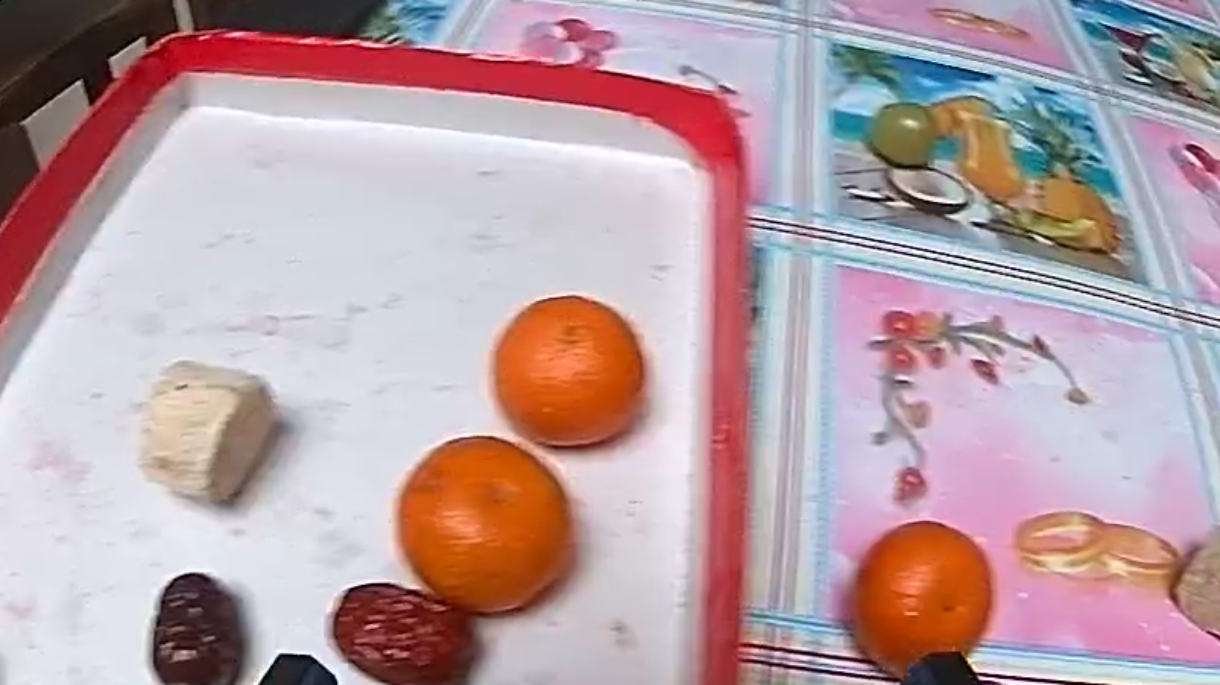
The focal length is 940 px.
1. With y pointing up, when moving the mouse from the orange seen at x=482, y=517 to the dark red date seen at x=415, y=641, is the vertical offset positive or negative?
Negative.
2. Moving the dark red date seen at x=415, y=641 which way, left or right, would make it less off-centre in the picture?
Right.
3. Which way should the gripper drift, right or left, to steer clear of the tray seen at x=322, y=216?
Right.
